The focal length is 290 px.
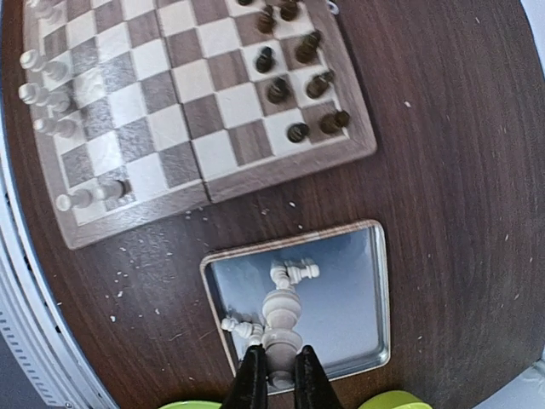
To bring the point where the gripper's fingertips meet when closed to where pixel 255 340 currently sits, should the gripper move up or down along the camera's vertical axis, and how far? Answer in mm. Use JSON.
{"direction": "down", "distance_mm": 71}

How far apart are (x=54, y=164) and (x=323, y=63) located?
0.246 meters

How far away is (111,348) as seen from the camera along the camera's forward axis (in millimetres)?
252

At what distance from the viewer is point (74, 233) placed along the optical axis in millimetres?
210

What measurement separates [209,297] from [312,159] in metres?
0.149

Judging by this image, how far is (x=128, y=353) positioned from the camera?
255 millimetres

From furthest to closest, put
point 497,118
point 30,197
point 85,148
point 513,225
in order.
point 513,225
point 497,118
point 30,197
point 85,148

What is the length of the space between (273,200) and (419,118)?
6.58 inches

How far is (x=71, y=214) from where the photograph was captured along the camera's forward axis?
20.7cm

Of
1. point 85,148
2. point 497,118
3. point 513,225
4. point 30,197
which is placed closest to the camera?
point 85,148

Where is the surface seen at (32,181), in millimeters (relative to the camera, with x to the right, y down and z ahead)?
(-248, -22, 220)

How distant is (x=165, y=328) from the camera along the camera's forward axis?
256 millimetres

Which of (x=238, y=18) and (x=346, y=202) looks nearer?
(x=238, y=18)

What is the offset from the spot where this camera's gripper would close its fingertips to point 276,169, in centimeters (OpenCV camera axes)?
(-0.2, -7.9, 13.0)

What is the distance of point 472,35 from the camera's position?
252 mm

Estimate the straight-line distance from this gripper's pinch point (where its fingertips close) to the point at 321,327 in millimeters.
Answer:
200

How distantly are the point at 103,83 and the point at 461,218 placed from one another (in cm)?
37.8

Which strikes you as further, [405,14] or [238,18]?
[405,14]

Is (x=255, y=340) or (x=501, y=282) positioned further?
(x=501, y=282)

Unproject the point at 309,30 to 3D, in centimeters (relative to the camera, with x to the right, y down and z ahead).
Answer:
(2.7, -14.4, 21.1)

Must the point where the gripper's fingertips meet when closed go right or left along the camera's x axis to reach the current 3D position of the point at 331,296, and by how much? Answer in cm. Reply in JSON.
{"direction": "right", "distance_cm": 5.2}

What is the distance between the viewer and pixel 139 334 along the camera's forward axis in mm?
253

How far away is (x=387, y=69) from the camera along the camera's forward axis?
0.810 ft

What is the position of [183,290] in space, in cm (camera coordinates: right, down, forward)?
(-8.7, 8.2, 25.3)

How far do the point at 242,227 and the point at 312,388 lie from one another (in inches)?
7.58

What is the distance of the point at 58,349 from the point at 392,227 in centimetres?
40.4

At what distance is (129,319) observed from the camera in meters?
0.250
